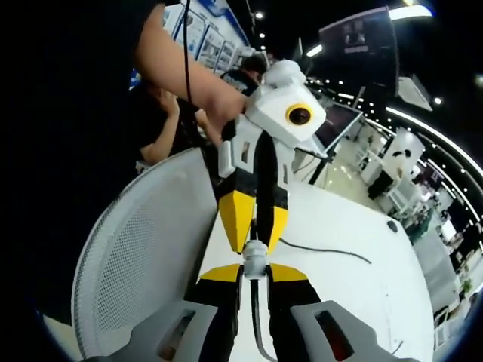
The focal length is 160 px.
Input: what is distance of the gland at (254,261) to the camera
Reply in plain English.
Output: I'd estimate 10.9 cm.
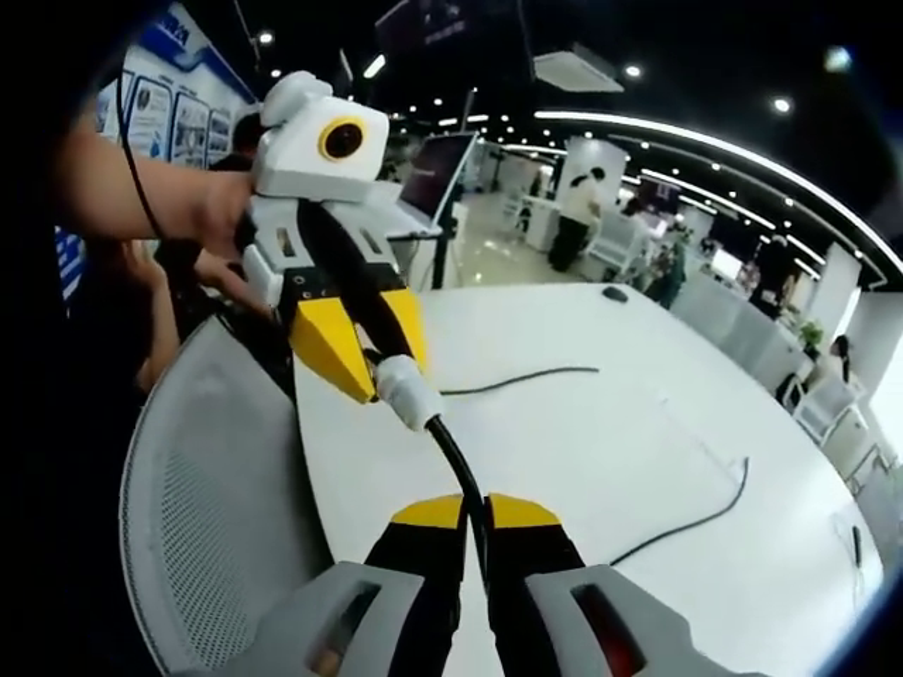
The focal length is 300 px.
Input: what is distance of the gland at (402,391) to the camera
Reply in plain English.
Output: I'd estimate 12.1 cm.
